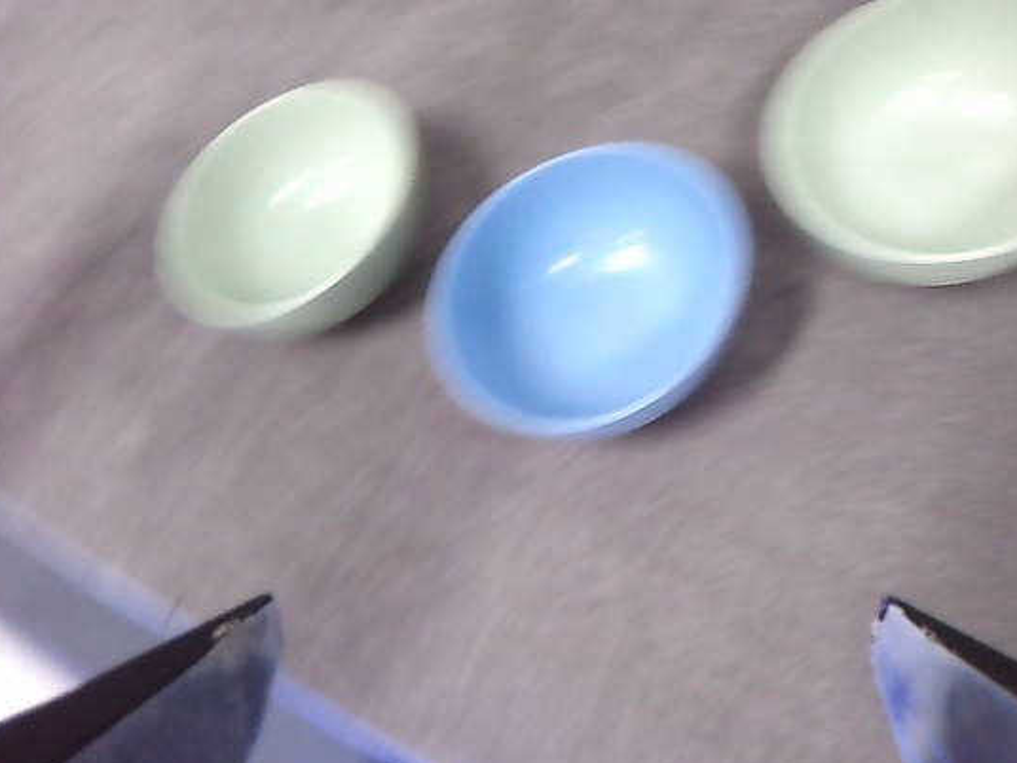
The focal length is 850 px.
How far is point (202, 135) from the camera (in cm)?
55.3
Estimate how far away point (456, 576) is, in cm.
39.2
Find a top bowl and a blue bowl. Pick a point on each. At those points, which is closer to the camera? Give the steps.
Top bowl: at (287, 228), depth ≈ 48.0 cm
Blue bowl: at (587, 298), depth ≈ 41.4 cm
Depths: 41.4 < 48.0
Answer: blue bowl
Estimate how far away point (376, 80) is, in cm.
52.5
